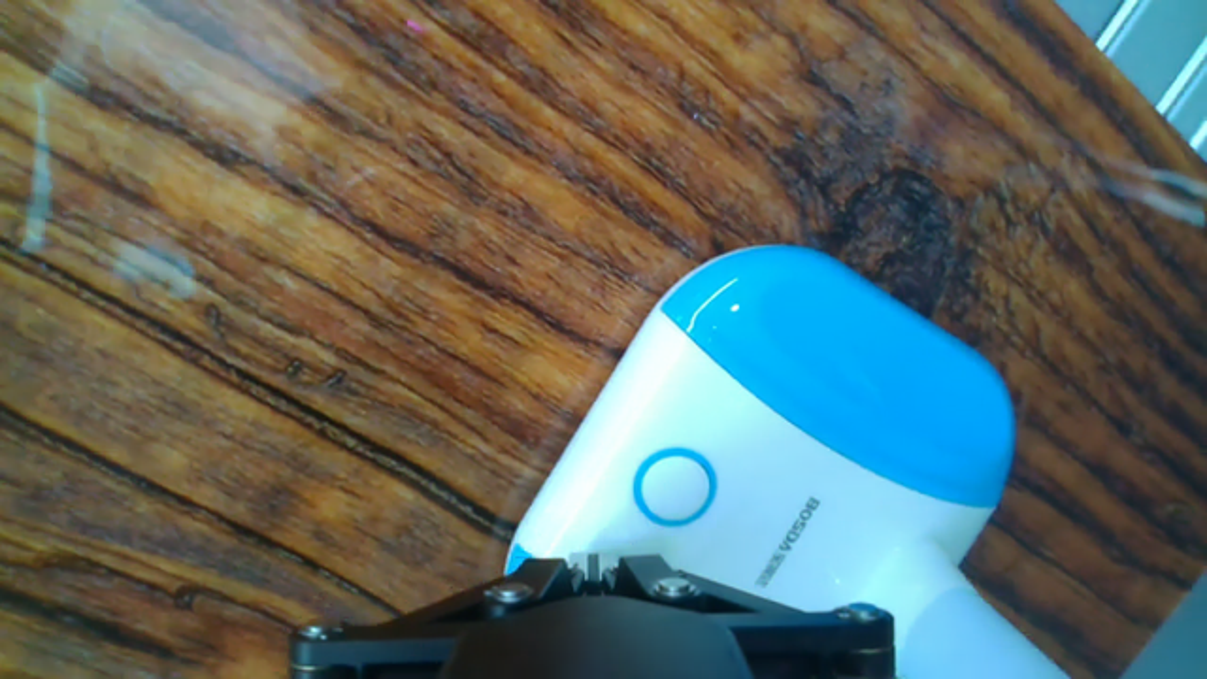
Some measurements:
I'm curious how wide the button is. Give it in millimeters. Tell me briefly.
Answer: Just about 25 millimeters.
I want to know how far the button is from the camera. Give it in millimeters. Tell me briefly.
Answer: 262 millimeters or so.
